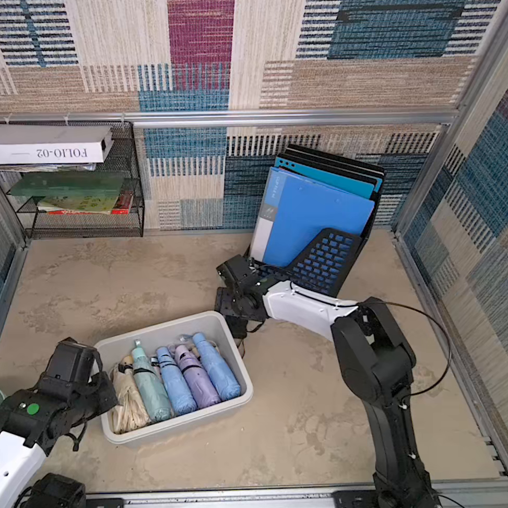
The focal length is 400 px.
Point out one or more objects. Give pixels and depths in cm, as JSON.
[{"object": "white folio box", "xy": [35, 150], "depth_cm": 80.1}, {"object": "black wire shelf rack", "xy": [104, 198], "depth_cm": 104.3}, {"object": "green book on shelf", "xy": [50, 189], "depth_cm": 95.0}, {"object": "teal file folder", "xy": [280, 162], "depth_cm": 96.0}]
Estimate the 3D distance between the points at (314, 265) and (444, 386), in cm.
40.5
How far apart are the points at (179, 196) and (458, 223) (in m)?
0.740
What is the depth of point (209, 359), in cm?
84.1
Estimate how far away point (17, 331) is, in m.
1.025
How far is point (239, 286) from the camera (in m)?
0.805
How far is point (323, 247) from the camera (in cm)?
90.2
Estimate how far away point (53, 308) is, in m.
1.061
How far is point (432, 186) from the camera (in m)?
1.109
